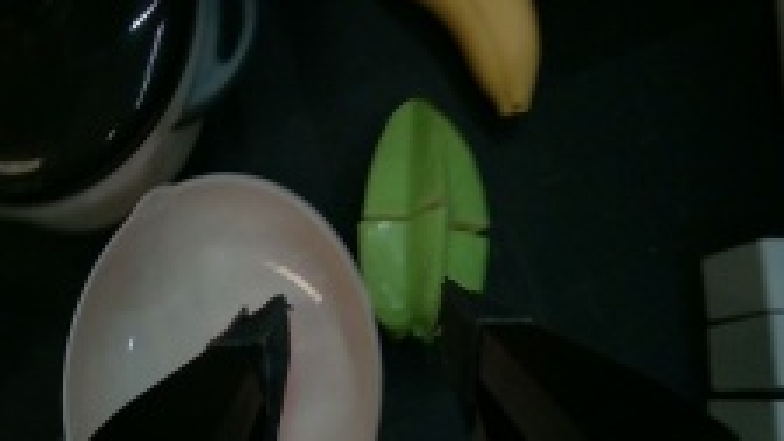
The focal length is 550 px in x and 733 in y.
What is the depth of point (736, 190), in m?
0.25
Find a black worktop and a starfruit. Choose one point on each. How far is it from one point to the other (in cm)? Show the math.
Black worktop: at (642, 120), depth ≈ 25.3 cm
Starfruit: at (428, 215), depth ≈ 20.2 cm
Gap in the image plane ≈ 11.3 cm
Depth gap = 25.3 - 20.2 = 5.1 cm
Total distance = √(gap in the image plane² + depth gap²) = √(11.3² + 5.1²) = 12.4 cm
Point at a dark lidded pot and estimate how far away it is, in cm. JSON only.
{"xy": [43, 15], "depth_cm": 17.6}
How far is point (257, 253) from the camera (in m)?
0.23
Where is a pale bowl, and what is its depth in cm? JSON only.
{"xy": [197, 281], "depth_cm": 23.0}
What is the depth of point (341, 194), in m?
0.25
